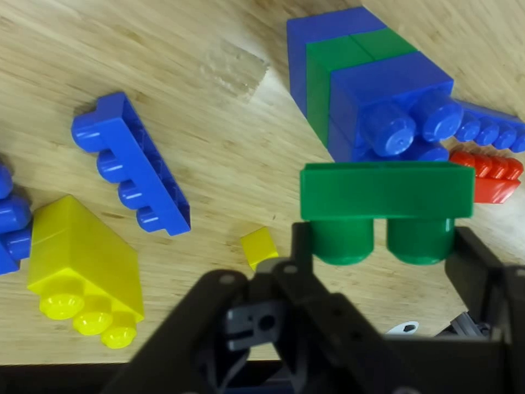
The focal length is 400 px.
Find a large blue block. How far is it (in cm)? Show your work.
Location: (394, 107)
Edge pixels: (332, 121), (450, 93)
Size in the image = √((450 - 332)² + (121 - 93)²) = 121 px
Actual size ≈ 7.0 cm
Depth = focal length · actual size / size in the image = 400 · 7.0 / 121 = 23.1 cm
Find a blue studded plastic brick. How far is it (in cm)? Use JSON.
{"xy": [109, 133], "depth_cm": 26.2}
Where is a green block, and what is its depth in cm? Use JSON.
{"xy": [381, 42], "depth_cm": 26.1}
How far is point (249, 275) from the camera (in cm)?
48.6
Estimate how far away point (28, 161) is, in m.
0.288
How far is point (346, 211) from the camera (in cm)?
14.5
